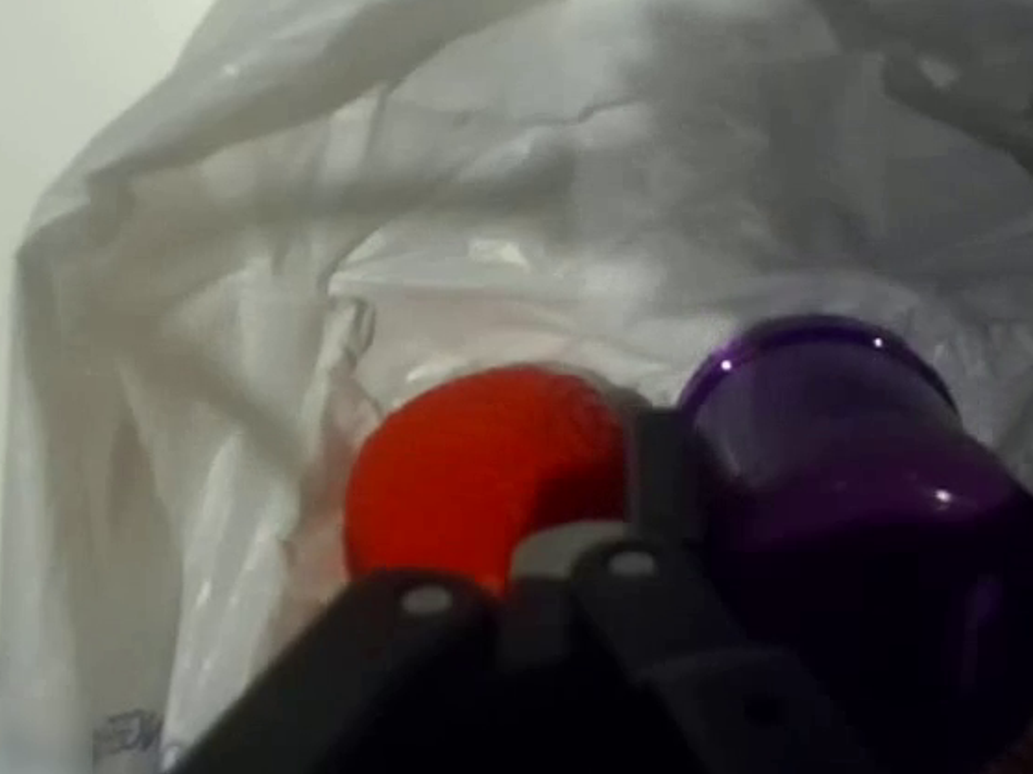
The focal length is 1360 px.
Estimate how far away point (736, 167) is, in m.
0.190
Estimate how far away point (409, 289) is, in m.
0.192
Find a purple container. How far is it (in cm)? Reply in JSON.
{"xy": [882, 547], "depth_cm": 15.1}
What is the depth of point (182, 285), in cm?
17.4
